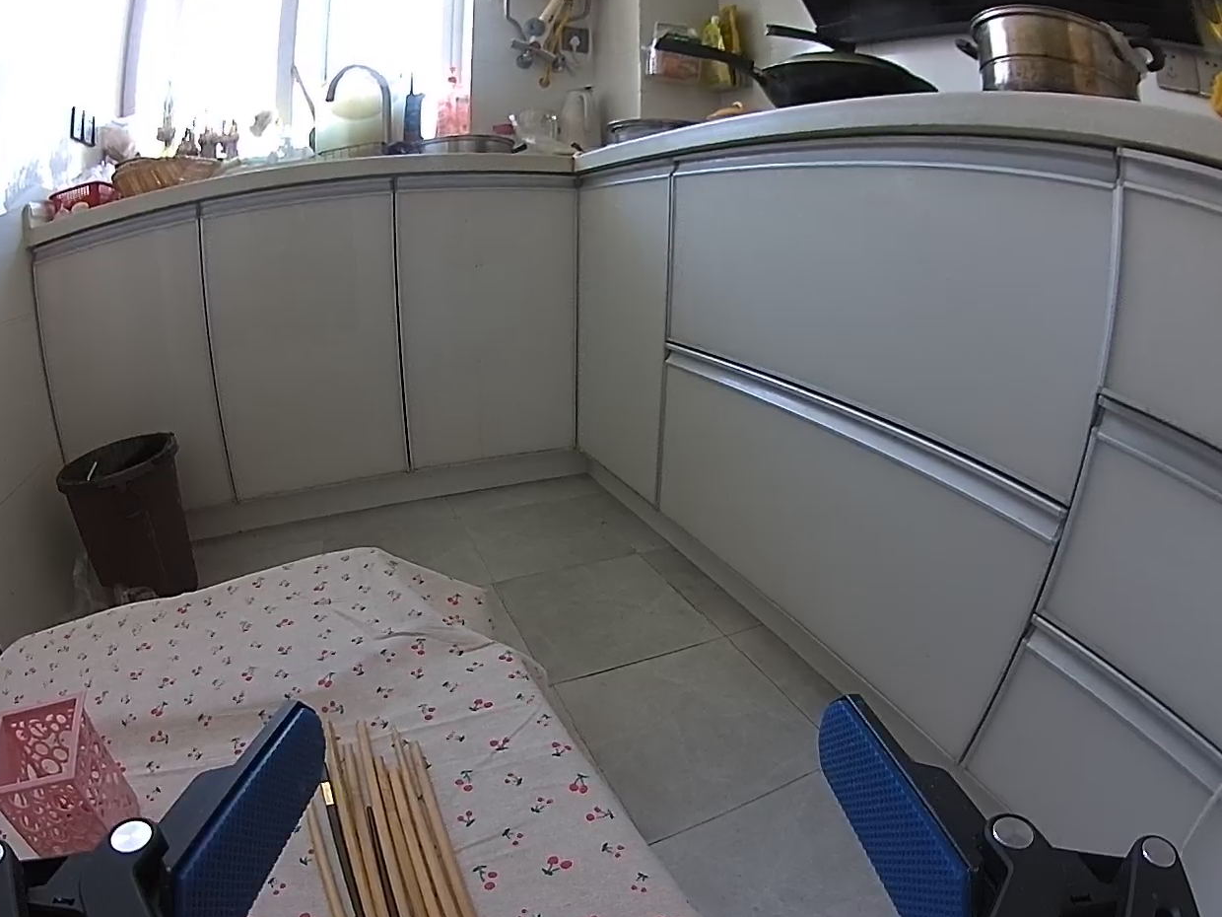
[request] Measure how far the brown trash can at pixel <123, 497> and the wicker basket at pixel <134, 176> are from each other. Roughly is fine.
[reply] 72cm
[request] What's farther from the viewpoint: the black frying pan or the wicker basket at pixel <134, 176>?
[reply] The wicker basket
